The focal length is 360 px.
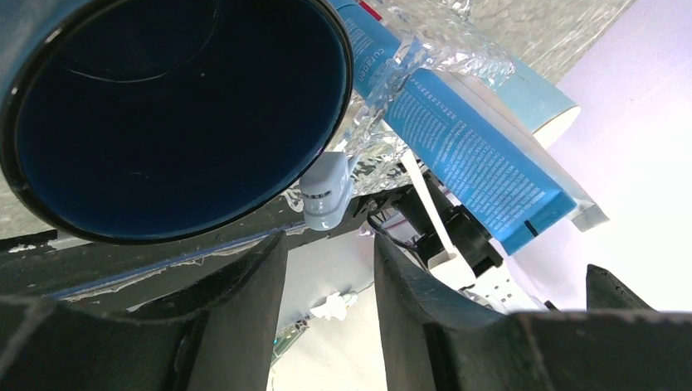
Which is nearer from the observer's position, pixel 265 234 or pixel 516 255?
pixel 265 234

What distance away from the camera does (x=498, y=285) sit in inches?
18.57

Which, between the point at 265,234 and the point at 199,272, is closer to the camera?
the point at 199,272

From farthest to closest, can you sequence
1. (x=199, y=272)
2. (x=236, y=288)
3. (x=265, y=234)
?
(x=265, y=234), (x=199, y=272), (x=236, y=288)

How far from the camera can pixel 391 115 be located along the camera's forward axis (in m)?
0.151

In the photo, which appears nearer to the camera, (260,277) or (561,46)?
(260,277)

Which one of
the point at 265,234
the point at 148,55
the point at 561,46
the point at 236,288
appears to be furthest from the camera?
the point at 561,46

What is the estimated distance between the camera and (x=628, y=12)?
1.738 feet

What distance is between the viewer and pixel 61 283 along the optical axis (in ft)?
0.783

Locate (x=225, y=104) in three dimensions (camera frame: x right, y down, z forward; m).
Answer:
(-0.049, -0.037, 0.146)

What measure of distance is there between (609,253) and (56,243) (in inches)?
29.03

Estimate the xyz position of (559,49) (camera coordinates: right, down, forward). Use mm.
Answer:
(283, -194, 472)

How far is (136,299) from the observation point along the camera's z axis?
303mm

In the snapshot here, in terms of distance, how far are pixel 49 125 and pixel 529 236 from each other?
0.524ft

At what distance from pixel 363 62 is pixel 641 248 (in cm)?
64.7

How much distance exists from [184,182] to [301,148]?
0.044m

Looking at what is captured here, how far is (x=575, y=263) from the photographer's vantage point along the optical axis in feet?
2.104

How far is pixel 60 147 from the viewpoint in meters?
0.100

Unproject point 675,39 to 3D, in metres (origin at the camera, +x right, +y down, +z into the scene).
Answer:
(0.464, -0.220, 0.503)

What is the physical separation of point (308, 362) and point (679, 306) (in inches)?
57.46

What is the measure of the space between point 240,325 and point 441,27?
0.450 ft

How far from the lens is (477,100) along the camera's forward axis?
14.3 centimetres

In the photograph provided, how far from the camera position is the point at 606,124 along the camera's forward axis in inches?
22.58
